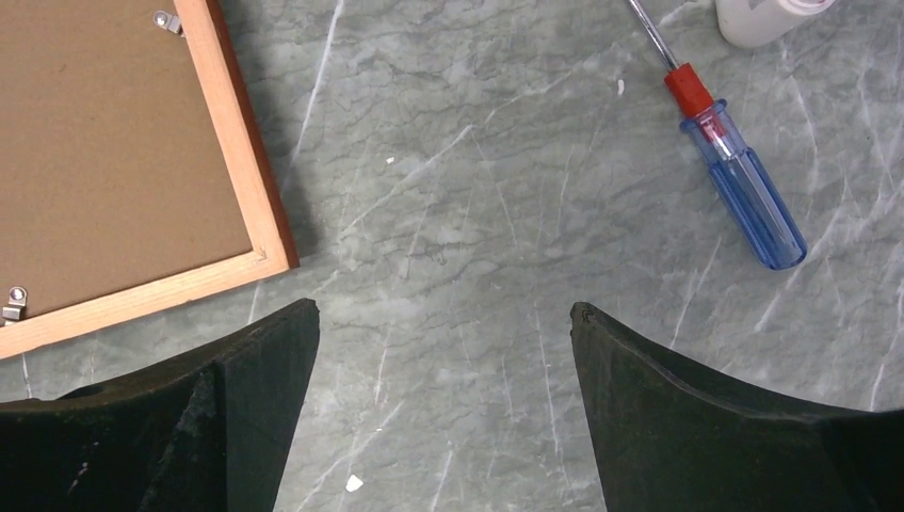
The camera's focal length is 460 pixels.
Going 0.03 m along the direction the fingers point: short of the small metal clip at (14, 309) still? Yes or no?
yes
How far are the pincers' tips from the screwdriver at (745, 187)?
0.18 m
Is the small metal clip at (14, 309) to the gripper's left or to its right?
left
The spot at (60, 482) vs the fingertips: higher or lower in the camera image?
lower
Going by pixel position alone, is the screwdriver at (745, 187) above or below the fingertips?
above
